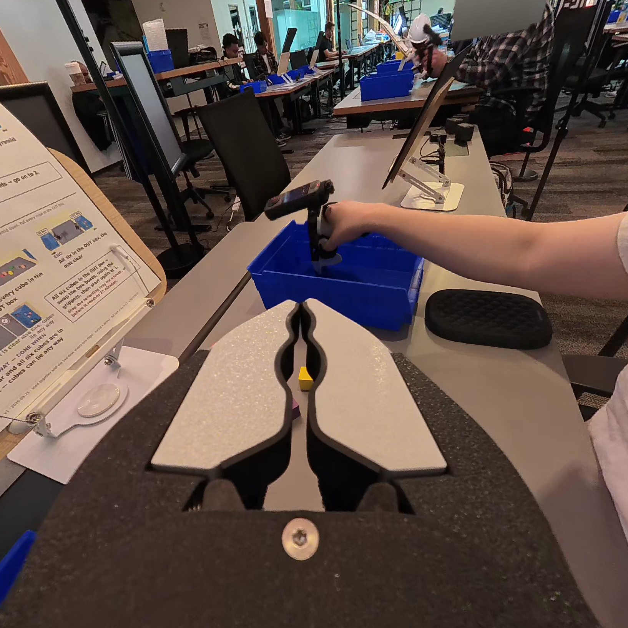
please estimate depth for the spot at 47,287
Answer in feet. Roughly is fine. Answer: Looks like 1 ft.
Identify whichever of the spot at 120,66 and the spot at 11,79 lies farther from the camera. Answer: The spot at 11,79, I'd say.
Relative to the camera, is the spot at 49,69 farther off than the spot at 560,208? Reply YES or NO. Answer: YES
What's the distance between the spot at 49,69 and the spot at 11,79 in feet? Roughly is fine. Answer: It's about 9 ft.
Which one's further back, the spot at 570,23 or the spot at 301,432? Answer: The more distant is the spot at 570,23.
